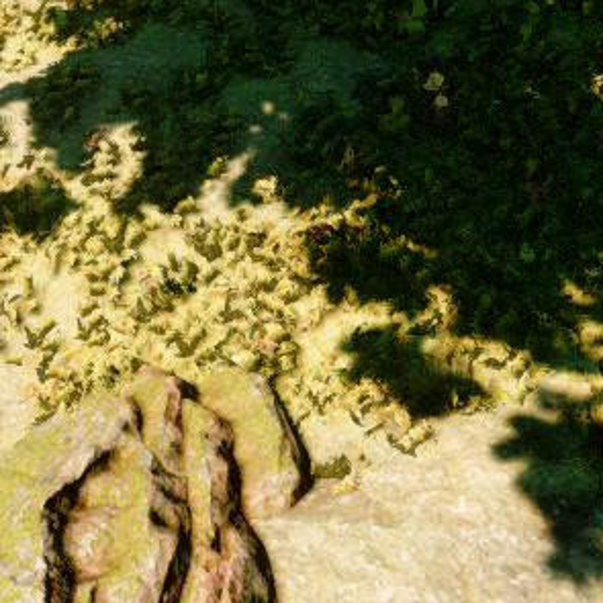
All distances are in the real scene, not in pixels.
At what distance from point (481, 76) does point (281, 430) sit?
5.79 metres

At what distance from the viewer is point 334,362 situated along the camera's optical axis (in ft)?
23.0

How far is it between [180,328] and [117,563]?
3.21 metres

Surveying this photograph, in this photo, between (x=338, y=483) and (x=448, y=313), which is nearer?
(x=338, y=483)

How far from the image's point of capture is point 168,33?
1031 cm

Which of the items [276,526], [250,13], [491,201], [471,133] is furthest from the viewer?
[250,13]

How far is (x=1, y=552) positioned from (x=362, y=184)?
5.62m

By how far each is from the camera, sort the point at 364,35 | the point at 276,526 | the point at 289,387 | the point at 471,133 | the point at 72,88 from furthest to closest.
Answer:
the point at 364,35
the point at 72,88
the point at 471,133
the point at 289,387
the point at 276,526

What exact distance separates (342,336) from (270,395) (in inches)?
41.2

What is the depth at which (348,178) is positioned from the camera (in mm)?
8330

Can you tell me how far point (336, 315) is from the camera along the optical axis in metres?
7.25

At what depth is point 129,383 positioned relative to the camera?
7.03 m

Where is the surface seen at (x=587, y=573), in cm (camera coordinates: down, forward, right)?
(206, 575, 218)

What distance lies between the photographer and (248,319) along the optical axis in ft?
24.0

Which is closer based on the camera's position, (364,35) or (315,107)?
(315,107)

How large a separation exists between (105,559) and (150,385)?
221cm

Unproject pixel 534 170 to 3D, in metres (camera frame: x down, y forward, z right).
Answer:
(-1.51, 7.52, 2.56)

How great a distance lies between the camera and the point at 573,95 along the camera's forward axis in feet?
27.5

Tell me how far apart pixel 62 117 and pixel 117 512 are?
6.22 meters

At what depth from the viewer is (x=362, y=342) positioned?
23.0 ft

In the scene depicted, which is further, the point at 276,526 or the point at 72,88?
the point at 72,88

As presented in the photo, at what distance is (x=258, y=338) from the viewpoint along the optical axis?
7.18 m

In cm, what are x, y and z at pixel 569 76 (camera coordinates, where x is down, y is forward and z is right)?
(-297, 862, 344)
